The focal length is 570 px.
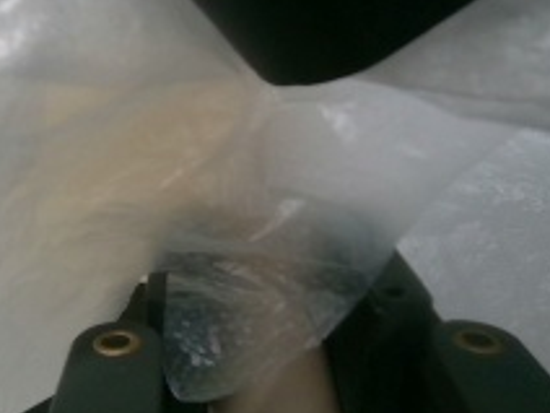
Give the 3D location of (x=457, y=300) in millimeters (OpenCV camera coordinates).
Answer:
(42, 22, 138)

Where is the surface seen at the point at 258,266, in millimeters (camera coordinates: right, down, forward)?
(-3, 9, 89)

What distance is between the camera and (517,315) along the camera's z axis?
0.141 m

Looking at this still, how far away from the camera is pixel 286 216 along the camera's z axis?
0.100 meters

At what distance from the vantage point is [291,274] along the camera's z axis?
8.7cm

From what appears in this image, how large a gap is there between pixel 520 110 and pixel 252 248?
8.4 centimetres

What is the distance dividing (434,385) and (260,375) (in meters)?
0.022

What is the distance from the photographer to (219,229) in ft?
0.323

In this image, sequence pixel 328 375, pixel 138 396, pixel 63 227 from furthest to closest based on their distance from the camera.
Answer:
1. pixel 63 227
2. pixel 328 375
3. pixel 138 396

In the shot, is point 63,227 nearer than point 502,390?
No

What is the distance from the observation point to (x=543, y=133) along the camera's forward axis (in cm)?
14.9

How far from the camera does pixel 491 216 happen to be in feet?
0.510

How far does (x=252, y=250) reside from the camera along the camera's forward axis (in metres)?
0.093

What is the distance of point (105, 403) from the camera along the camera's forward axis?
0.056 m

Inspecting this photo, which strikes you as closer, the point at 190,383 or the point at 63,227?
the point at 190,383

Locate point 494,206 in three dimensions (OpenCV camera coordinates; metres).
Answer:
(0.057, 0.000, 0.157)

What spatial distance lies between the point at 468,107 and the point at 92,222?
0.093 m

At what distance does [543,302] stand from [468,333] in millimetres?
82

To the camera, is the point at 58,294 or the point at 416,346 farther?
the point at 58,294

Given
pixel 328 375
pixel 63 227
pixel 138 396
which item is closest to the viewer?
pixel 138 396

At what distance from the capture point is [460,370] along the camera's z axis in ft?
0.211

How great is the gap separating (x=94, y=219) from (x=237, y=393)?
6.7 cm

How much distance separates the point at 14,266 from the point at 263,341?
0.271 feet
